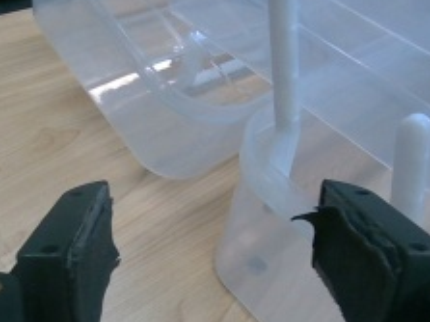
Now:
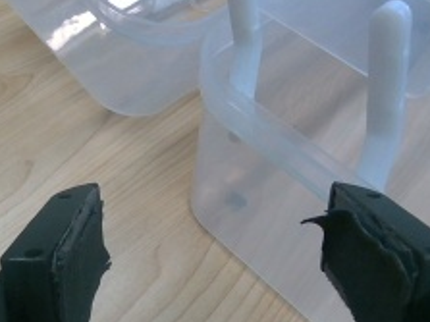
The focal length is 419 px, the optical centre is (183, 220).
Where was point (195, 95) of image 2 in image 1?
[226, 164]
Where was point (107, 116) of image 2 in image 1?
[143, 175]
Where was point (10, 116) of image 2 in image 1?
[56, 166]
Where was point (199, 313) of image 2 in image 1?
out of view
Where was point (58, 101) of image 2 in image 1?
[100, 156]
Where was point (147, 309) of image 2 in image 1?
out of view
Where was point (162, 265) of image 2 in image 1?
[185, 318]
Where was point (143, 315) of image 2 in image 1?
out of view
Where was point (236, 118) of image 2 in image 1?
[271, 193]
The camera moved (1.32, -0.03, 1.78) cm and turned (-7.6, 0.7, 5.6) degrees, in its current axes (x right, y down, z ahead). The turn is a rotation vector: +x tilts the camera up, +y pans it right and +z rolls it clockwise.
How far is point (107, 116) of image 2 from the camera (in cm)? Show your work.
In image 1: (143, 175)
Lens distortion: small
With the camera's turn undone = (143, 175) rotated by (7.6, -0.7, -5.6) degrees = (130, 122)
Parallax in x = 130 − 107 = 23 px
Pixels from centre = 130 − 183 = -53 px
Depth = (focal length × move right − pixels from centre × move ahead) / parallax = (419 × 1.32 − (-53) × 1.78) / 23 = (553.08 − (-94.34)) / 23 = 647.42 / 23 = 28.1 cm
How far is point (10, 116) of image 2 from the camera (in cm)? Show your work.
In image 1: (56, 166)
Lens distortion: small
With the camera's turn undone = (56, 166) rotated by (7.6, -0.7, -5.6) degrees = (40, 121)
Parallax in x = 40 − 10 = 30 px
Pixels from centre = 40 − 183 = -143 px
Depth = (focal length × move right − pixels from centre × move ahead) / parallax = (419 × 1.32 − (-143) × 1.78) / 30 = (553.08 − (-254.54)) / 30 = 807.62 / 30 = 26.9 cm
